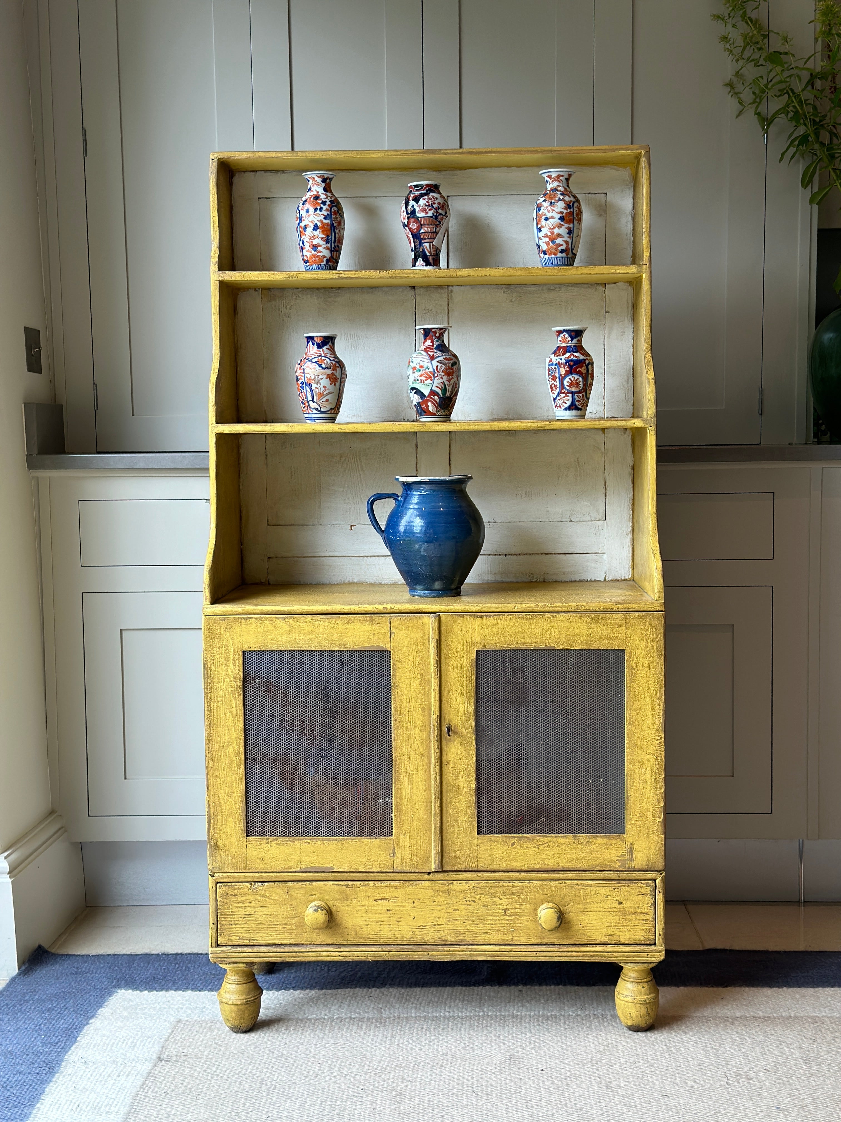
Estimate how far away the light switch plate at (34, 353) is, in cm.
235.0
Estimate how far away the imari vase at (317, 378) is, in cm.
195.6
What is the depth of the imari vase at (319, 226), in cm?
194.2
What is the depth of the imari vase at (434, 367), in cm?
194.3
